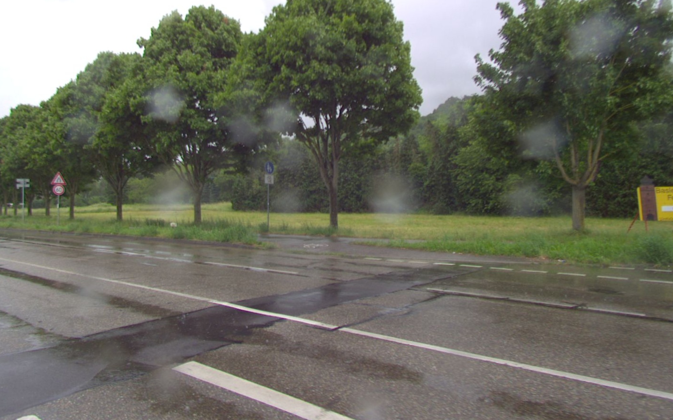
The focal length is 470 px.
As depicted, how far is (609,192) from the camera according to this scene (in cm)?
3955

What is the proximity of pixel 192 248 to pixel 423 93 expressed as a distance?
1132 cm

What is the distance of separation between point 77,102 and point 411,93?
23.3m

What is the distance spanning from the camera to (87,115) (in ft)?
97.0

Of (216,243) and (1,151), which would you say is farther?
(1,151)

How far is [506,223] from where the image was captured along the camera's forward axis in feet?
120

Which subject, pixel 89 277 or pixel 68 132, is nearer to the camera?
pixel 89 277

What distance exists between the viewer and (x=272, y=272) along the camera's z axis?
10.6m

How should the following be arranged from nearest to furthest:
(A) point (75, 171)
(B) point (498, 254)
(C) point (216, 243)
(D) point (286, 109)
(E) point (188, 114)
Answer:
(B) point (498, 254) < (C) point (216, 243) < (D) point (286, 109) < (E) point (188, 114) < (A) point (75, 171)

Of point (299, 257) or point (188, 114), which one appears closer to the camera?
point (299, 257)

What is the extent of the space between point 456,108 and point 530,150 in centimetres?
3995

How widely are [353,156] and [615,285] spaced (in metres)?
12.1

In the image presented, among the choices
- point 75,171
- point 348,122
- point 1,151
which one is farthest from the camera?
point 1,151

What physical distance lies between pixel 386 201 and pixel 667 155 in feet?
78.6

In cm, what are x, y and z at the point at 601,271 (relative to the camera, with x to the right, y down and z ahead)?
(648, 146, 1250)

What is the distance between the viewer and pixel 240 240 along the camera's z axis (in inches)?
670

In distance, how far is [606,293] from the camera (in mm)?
12774

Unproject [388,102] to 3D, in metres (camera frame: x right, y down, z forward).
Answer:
(2.01, -4.13, 18.93)

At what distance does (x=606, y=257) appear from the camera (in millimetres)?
12713

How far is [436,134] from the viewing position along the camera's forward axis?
53.6 meters

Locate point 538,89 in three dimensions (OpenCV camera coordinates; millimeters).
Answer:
(6734, -3970, 16632)

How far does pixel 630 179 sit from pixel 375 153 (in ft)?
85.3

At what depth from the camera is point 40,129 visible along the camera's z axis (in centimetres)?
3629
